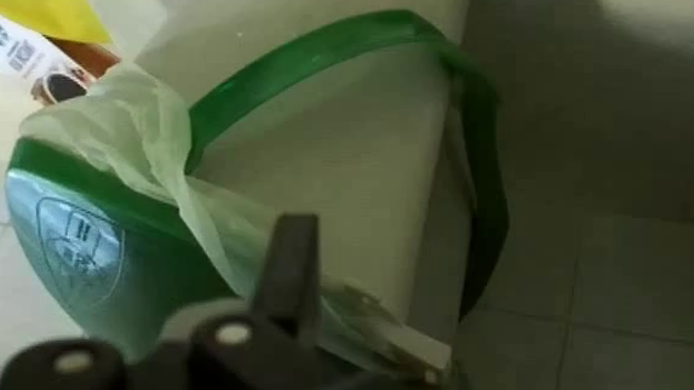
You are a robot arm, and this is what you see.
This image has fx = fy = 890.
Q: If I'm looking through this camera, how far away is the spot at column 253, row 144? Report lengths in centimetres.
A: 34.8 centimetres
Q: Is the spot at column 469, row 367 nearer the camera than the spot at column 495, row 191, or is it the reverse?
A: the spot at column 495, row 191
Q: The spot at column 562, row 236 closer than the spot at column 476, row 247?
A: nope
